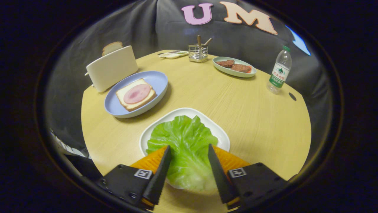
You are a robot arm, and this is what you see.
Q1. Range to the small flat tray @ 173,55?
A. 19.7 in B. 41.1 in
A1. A

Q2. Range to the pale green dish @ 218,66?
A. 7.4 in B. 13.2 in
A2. B

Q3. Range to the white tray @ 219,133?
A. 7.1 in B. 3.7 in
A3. A

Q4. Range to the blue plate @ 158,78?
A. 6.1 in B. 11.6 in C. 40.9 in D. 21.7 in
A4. B

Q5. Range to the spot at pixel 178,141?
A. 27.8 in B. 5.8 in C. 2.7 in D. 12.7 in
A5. B

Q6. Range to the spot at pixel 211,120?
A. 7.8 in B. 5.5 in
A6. A

